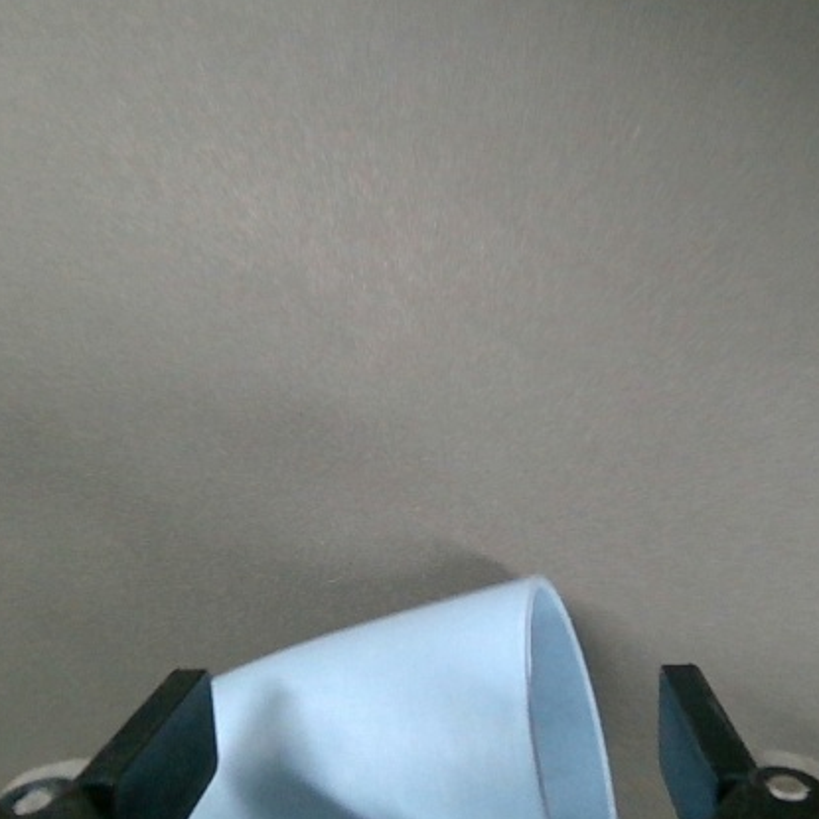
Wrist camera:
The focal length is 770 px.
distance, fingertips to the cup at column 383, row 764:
2.3 cm
